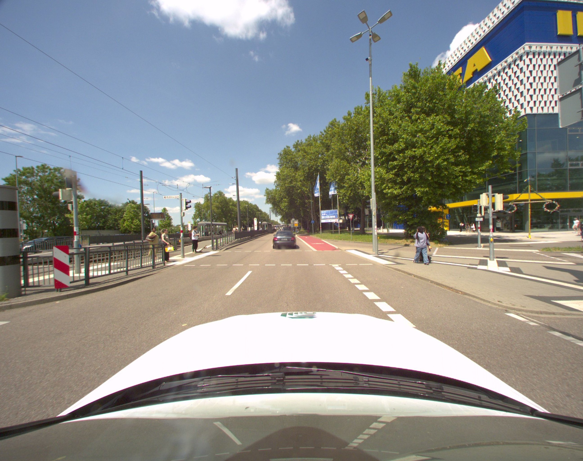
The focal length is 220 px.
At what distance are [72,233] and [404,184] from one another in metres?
23.3

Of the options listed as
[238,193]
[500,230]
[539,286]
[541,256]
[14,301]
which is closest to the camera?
[14,301]

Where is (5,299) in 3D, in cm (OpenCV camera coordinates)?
(-610, 146, 459)

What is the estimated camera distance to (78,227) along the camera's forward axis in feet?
25.9

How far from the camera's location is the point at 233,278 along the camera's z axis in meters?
6.67

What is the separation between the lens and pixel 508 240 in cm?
2199

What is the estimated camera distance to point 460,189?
1986 cm

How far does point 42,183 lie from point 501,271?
6814 cm

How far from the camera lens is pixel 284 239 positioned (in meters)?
16.0

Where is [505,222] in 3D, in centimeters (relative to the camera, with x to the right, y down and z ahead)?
(3273, -101, 3400)

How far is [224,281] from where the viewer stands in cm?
641

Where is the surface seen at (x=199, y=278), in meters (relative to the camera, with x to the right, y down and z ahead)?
(-2.99, 1.51, 6.78)

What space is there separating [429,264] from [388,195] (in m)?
13.2

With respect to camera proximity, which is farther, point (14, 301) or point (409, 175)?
point (409, 175)

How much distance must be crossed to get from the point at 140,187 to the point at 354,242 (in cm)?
2598

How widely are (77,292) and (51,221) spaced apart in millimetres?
57534

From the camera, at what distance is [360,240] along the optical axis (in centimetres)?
2364

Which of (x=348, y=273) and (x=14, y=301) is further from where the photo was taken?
(x=348, y=273)

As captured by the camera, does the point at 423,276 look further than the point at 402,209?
No

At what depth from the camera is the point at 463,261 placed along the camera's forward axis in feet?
32.0

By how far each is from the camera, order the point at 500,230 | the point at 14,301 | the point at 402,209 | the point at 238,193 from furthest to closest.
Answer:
the point at 500,230 > the point at 238,193 > the point at 402,209 > the point at 14,301

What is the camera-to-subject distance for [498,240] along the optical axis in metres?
21.7

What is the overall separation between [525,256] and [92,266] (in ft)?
60.2
